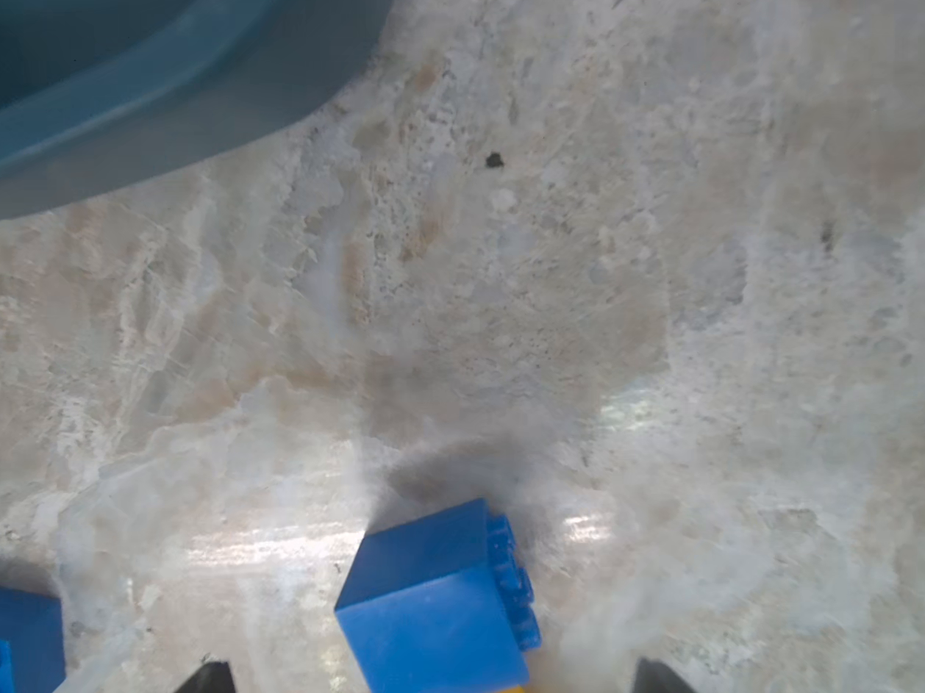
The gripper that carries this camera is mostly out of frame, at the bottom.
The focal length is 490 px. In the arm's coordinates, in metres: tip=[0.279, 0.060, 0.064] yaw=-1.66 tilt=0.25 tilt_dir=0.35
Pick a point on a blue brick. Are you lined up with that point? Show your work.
Blue brick: pixel (434, 614)
Going straight down, the gripper lands at: (440, 610)
Gap right in the picture ≈ -0.002 m
Gap up in the picture ≈ -0.001 m
Picture right, in the arm's axes = (cos(yaw), sin(yaw)) = (cos(-1.66), sin(-1.66)) = (-0.089, -0.996)
Picture up, in the arm's axes = (-sin(yaw), cos(yaw)) = (0.996, -0.089)
Move = gap right * picture right + gap up * picture up = -0.002 * (-0.089, -0.996) + (-0.001) * (0.996, -0.089) = (-0.001, 0.002) m
Goal = tip + move = (0.279, 0.060) + (-0.001, 0.002) = (0.278, 0.062) m
Distance to move = sqrt((-0.001)^2 + 0.002^2) = 0.002 m
Lined up (within 0.02 m)? 0.002 < 0.02, so yes
